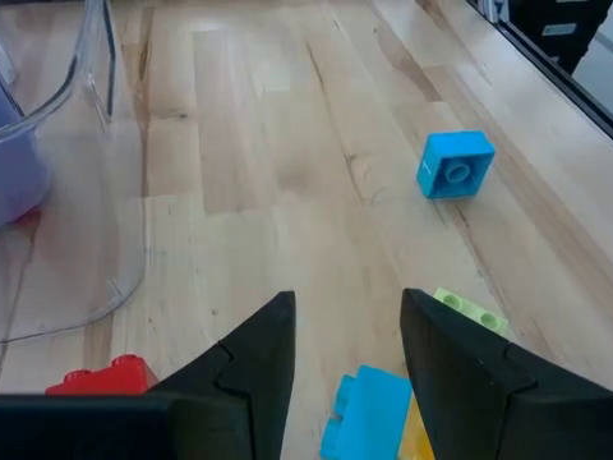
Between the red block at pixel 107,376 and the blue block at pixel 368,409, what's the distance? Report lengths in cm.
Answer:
They're about 9 cm apart.
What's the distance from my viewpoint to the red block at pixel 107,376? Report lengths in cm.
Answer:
14 cm, roughly.
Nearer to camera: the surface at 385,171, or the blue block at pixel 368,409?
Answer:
The blue block at pixel 368,409.
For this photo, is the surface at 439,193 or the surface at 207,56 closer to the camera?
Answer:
It looks like the surface at 439,193 is nearer.
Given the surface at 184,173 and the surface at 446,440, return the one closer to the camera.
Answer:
The surface at 446,440 is the nearer one.
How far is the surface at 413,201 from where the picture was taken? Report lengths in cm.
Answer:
Roughly 24 cm.
